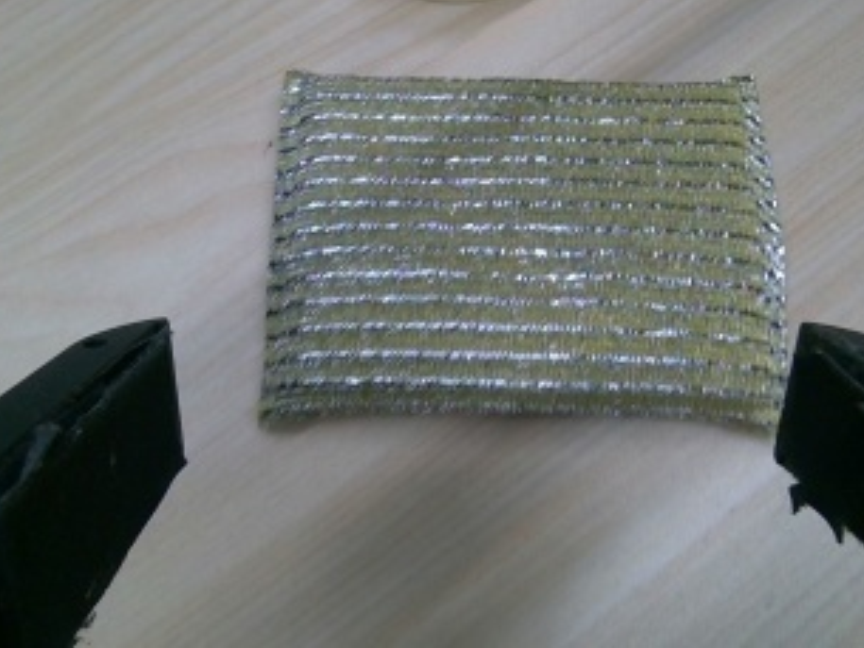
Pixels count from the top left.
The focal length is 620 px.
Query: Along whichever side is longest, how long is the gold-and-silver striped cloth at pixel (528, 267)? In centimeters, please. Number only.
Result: 13.3
